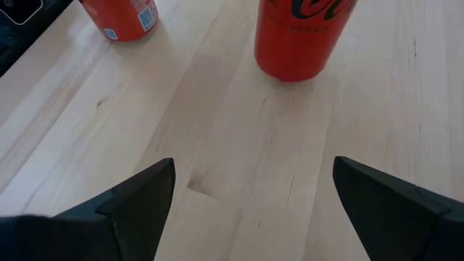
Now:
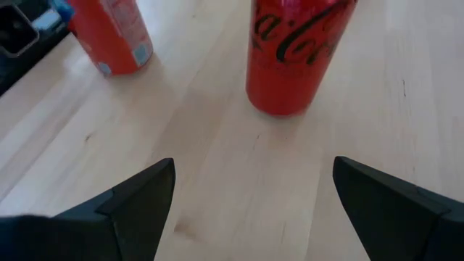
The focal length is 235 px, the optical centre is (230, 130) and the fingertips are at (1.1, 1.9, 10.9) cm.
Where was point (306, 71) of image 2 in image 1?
[323, 27]
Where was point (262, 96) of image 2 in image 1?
[273, 58]
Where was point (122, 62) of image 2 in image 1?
[128, 27]
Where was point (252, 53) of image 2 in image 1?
[264, 8]
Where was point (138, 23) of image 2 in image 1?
out of view
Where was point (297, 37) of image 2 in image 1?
out of view
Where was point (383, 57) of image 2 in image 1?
[394, 17]
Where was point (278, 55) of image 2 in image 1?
[294, 8]
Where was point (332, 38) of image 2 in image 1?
out of view
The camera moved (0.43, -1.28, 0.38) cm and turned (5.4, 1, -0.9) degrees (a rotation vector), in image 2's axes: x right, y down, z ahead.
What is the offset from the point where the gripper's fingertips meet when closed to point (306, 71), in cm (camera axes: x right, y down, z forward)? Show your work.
Match in image 1: (323, 27)
Lens distortion: small
Corrected for the turn = (323, 27) rotated by (-5.4, -1, 0.9) degrees = (316, 54)
Parallax in y = 54 − 71 = -17 px
Pixels from centre = 54 − 130 = -76 px
Depth = (focal length × move down − pixels from centre × move ahead) / parallax = (235 × (-1.28) − (-76) × 0.38) / (-17) = (-300.8 − (-28.88)) / (-17) = -271.92 / (-17) = 16.0 cm
Right of the camera = (x − centre x) × depth / focal length = (306 − 230) × 16.0 / 235 = 5.2 cm
Down from the camera = (y − centre y) × depth / focal length = (71 − 130) × 16.0 / 235 = -4.0 cm
Offset = (right, down, depth) − fingertips = (5.2, -4.0, 16.0) − (1.1, 1.9, 10.9) = (4.1, -5.9, 5.1) cm
Would closing now pinch that exact spot? no
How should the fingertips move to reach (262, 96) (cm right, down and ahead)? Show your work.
Match in image 1: (273, 58)
Lens distortion: small
Corrected for the turn = (273, 58) rotated by (-5.4, -1, 0.9) degrees = (269, 82)
Parallax in y = 82 − 96 = -14 px
Pixels from centre = 82 − 130 = -48 px
Depth = (focal length × move down − pixels from centre × move ahead) / parallax = (235 × (-1.28) − (-48) × 0.38) / (-14) = (-300.8 − (-18.24)) / (-14) = -282.56 / (-14) = 20.2 cm
Right of the camera = (x − centre x) × depth / focal length = (262 − 230) × 20.2 / 235 = 2.8 cm
Down from the camera = (y − centre y) × depth / focal length = (96 − 130) × 20.2 / 235 = -2.9 cm
Offset = (right, down, depth) − fingertips = (2.8, -2.9, 20.2) − (1.1, 1.9, 10.9) = (1.7, -4.8, 9.3) cm
Would closing now pinch that exact spot? no
